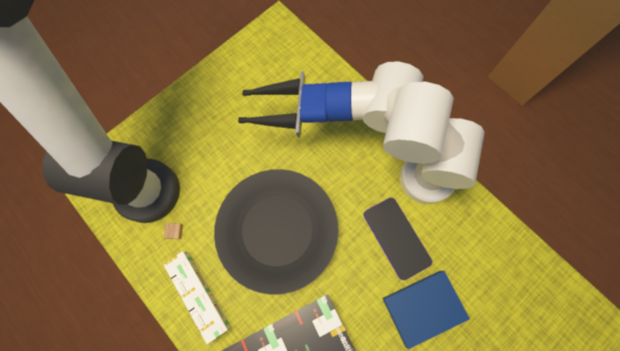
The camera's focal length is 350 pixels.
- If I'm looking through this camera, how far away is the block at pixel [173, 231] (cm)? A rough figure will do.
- Approx. 73 cm.
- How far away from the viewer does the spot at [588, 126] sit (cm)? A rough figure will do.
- Approx. 152 cm.
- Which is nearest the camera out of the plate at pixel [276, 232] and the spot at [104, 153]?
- The spot at [104, 153].
